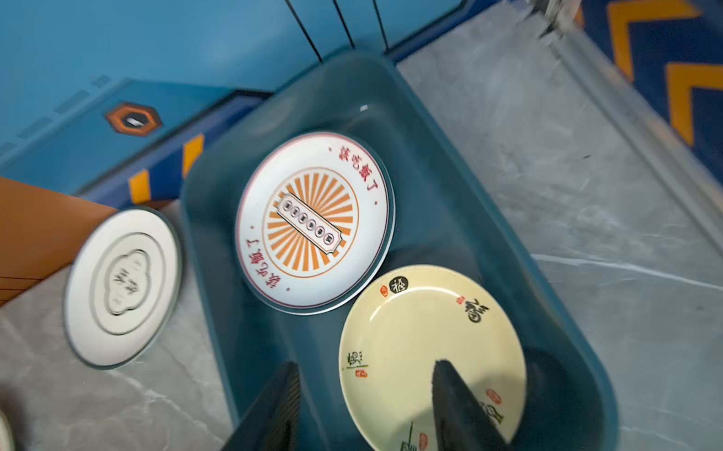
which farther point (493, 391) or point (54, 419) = Point (54, 419).
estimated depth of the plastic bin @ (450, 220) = 0.29 m.
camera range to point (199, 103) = 0.32 m.
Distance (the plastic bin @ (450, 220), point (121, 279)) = 0.41 m.
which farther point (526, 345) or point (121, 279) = Point (121, 279).
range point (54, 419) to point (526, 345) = 0.54 m.
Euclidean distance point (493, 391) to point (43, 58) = 0.43 m.
